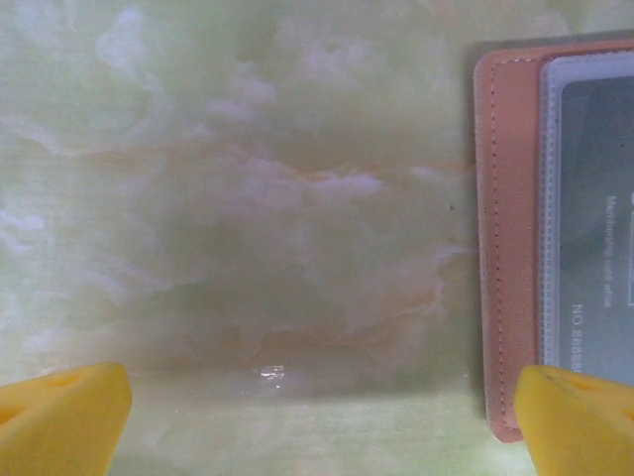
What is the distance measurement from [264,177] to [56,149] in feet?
0.167

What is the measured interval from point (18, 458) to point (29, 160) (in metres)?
0.068

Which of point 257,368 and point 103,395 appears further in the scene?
point 257,368

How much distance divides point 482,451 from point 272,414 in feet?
0.213

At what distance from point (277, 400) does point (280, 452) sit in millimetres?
17

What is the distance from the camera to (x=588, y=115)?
97 mm

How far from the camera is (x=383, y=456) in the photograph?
11.5 cm

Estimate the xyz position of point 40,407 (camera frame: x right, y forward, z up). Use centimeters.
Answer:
(-4.8, 6.7, -2.9)

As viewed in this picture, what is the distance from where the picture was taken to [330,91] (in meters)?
0.097

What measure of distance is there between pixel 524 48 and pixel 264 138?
0.231ft

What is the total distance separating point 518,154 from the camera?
0.103 m

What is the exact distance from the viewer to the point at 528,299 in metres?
0.109

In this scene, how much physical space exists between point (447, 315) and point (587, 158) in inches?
2.15

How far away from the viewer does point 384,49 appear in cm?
9.6

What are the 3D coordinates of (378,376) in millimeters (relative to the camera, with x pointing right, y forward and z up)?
(18, 111, -39)

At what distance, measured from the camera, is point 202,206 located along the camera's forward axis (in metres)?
0.099

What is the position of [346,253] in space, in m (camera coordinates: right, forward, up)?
(0.008, 0.104, -0.004)

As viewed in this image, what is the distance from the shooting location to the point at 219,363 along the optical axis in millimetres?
107

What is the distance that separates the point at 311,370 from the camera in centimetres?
10.9
